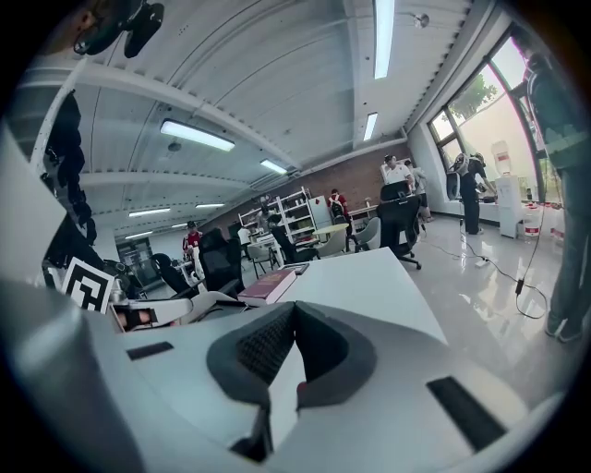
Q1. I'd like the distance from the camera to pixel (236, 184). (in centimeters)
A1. Approximately 406.8 centimeters

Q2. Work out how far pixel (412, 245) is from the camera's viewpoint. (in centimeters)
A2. Approximately 131.4 centimeters

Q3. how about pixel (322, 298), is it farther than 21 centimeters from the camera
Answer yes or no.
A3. Yes

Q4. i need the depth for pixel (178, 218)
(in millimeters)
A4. Approximately 4353 millimeters

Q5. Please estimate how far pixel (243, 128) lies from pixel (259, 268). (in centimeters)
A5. Approximately 319.0 centimeters

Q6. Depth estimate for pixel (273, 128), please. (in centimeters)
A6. Approximately 229.1 centimeters

